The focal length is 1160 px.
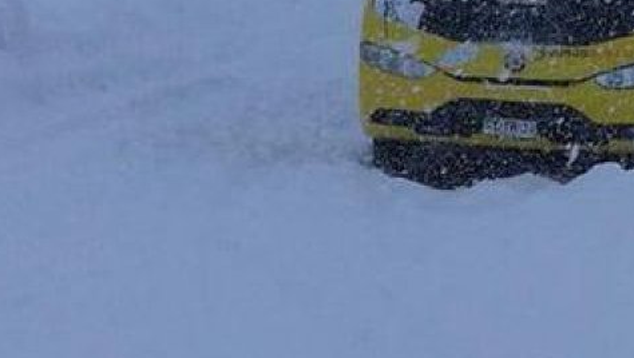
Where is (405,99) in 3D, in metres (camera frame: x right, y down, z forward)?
(0.56, -0.50, 7.22)

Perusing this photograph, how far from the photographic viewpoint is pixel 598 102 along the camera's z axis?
273 inches

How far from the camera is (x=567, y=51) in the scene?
22.7ft

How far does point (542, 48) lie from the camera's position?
6949 millimetres

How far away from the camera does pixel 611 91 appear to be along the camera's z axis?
6924 millimetres

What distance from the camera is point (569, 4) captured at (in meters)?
7.02

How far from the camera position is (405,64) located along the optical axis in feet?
23.5

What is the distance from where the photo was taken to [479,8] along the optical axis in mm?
7103

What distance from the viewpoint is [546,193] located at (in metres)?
6.25

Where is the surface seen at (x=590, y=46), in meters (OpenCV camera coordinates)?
(1.66, -0.81, 6.91)

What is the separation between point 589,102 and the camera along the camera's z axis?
695 cm

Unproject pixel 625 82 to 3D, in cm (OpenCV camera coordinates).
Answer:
(187, -59, 691)
